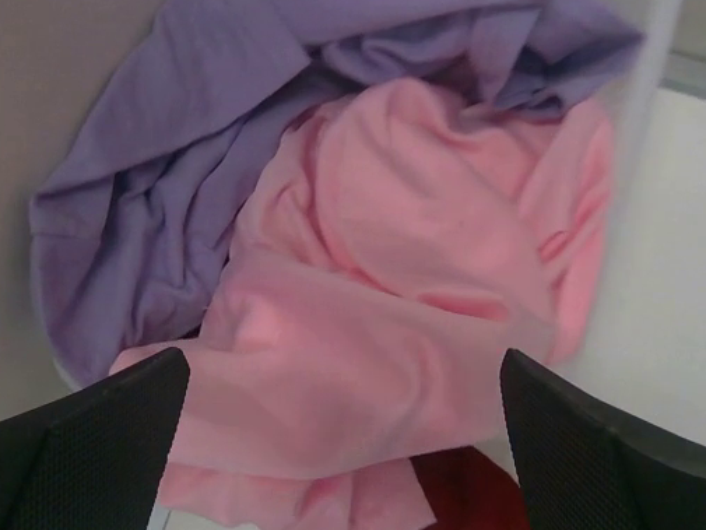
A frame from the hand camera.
depth from camera for point (x=607, y=416)
Report lengths in cm. Tell me briefly.
That's 9.6 cm.
I want to know how far point (x=576, y=245) is from point (x=424, y=53). Report lengths in cm. Tell me briefly.
Best guess: 13.2 cm.
Which one's further back, point (x=424, y=53) or point (x=76, y=492)? Tell me briefly.
Farther: point (x=424, y=53)
How do point (x=576, y=245) and point (x=457, y=79) compare, which is closer to the camera? Tell me briefly.
Point (x=576, y=245), I think.
Camera distance of point (x=656, y=24) (cm)? Tell me briefly.
Somewhere near 29.7 cm.
Report the depth value at point (x=376, y=140). Report lengths in cm. Tell me briefly.
It's about 29.2 cm away.
Tell me how far it is between point (x=76, y=492) and point (x=457, y=79). Report lengths in cm. Tell me briefly.
Close to 29.0 cm.
